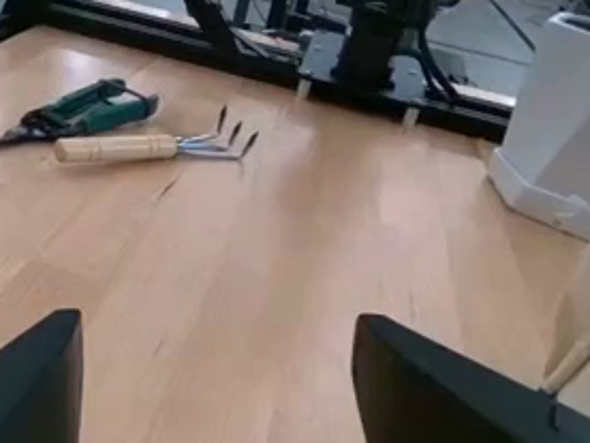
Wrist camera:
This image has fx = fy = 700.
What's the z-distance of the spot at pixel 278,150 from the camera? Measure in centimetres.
around 57.1 cm
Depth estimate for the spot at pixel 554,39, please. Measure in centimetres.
around 54.8 cm
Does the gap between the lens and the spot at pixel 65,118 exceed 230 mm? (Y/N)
Y
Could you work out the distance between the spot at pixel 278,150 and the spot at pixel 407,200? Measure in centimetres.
around 10.7 cm
